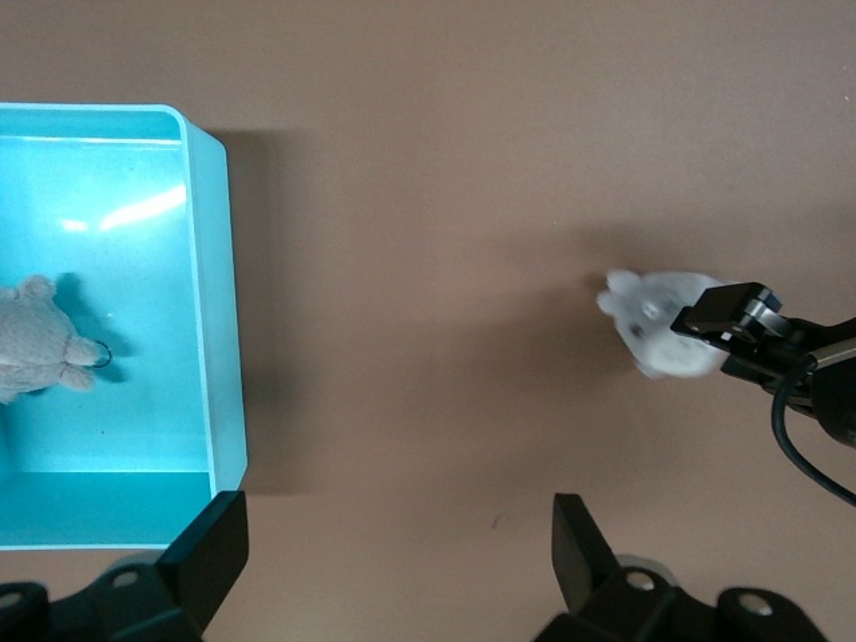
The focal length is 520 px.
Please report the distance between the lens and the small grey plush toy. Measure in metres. Looks like 0.406 m.
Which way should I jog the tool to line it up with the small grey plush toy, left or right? Confirmed: left.
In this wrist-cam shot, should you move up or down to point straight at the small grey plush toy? Up, in the camera frame.
